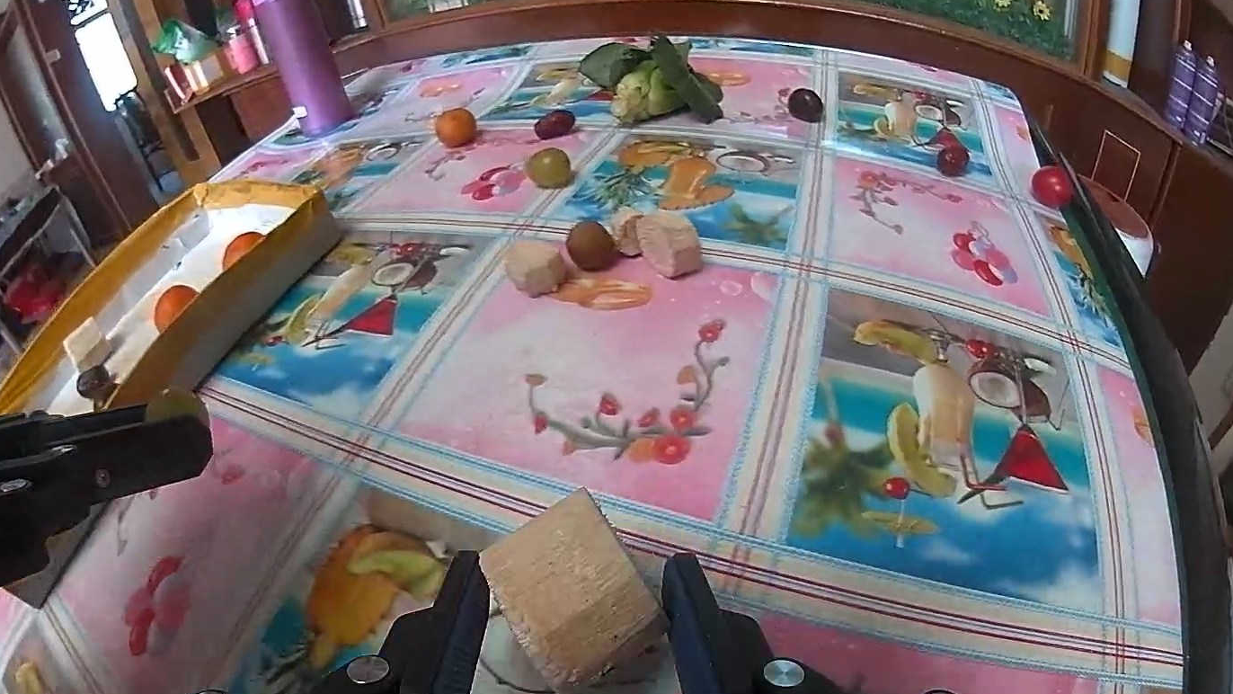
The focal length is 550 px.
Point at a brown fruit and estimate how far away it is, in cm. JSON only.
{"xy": [592, 244], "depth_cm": 23.3}
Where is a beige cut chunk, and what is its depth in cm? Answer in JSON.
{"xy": [570, 603], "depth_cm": 10.6}
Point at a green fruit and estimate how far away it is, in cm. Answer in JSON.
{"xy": [549, 167], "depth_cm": 29.2}
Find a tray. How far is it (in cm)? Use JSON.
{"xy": [264, 255], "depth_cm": 25.7}
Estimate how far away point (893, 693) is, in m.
0.12
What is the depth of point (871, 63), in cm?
35.2
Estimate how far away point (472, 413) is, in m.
0.20
